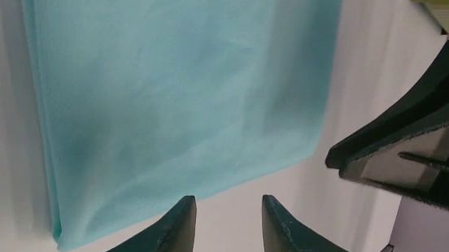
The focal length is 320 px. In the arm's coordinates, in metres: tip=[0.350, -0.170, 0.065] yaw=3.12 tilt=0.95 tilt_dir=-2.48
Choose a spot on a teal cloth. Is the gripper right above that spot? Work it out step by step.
Teal cloth: pixel (183, 78)
Where the gripper would land: (166, 177)
Offset right in the image ≈ 0.013 m
Offset up in the image ≈ 0.052 m
Image right, in the arm's axes = (cos(yaw), sin(yaw)) = (cos(3.12), sin(3.12)) = (-1.000, 0.022)
Image up, in the arm's axes = (-sin(yaw), cos(yaw)) = (-0.022, -1.000)
Move = offset right × image right + offset up × image up = 0.013 × (-1.000, 0.022) + 0.052 × (-0.022, -1.000) = (-0.014, -0.052) m
Goal = tip + move = (0.350, -0.170) + (-0.014, -0.052) = (0.336, -0.222) m
Length of the move = √((-0.014)² + (-0.052)²) = 0.054 m
Lined up (within 0.02 m)? 0.054 ≥ 0.02, so no
